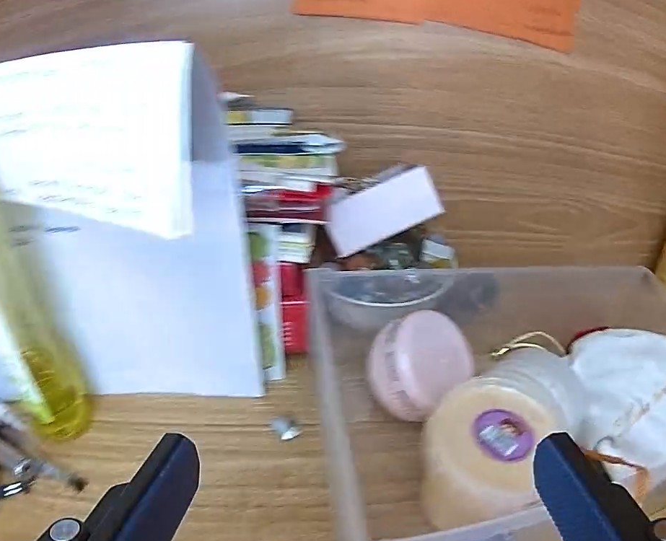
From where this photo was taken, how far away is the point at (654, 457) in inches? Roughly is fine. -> Around 7 inches.
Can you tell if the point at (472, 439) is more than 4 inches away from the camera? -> Yes.
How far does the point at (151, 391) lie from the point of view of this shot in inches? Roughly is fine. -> Around 11 inches.
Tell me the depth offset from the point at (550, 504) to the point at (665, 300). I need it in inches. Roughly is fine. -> Around 6 inches.
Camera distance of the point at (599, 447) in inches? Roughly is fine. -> Around 8 inches.
